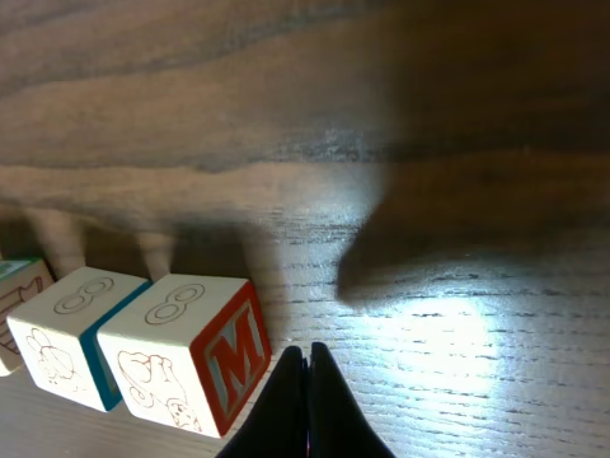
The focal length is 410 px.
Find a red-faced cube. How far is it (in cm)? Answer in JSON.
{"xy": [184, 341], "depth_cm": 9.3}
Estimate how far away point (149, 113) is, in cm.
10.6
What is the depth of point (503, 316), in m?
0.092
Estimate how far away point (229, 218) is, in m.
0.110
